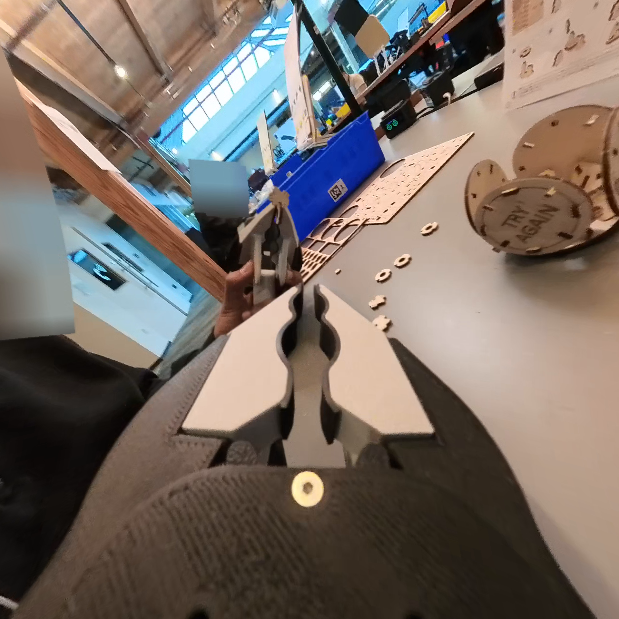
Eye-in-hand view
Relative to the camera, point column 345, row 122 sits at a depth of 385.6 centimetres.
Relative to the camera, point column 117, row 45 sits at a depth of 382.1 centimetres.
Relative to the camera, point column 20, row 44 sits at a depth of 255.1 centimetres.
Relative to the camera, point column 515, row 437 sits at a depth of 11.8 centimetres.
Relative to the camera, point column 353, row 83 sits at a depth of 315.2 centimetres.
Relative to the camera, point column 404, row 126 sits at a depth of 65.5 centimetres.
